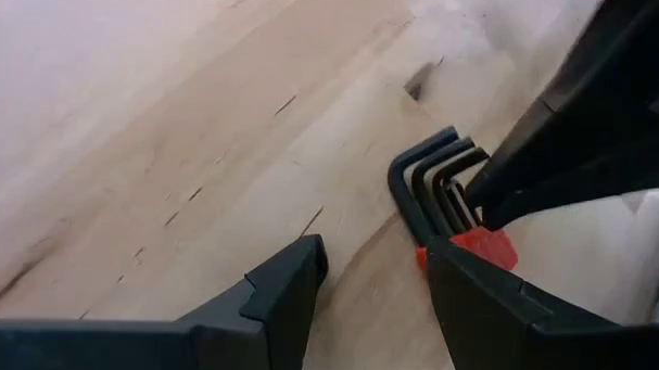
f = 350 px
How far into the scene is point <159, 143>, counting from the camera? (in millimetres)
Answer:
99 millimetres
Would point <243, 208> be more than 200 millimetres from the camera in this shot? True or false?
Answer:
false
Point <203, 290> vs point <512, 319>: is the first one nearer the camera? True or false?
Answer:
false
i need the depth for point <354, 144>
(in millimetres)
Answer:
118 millimetres
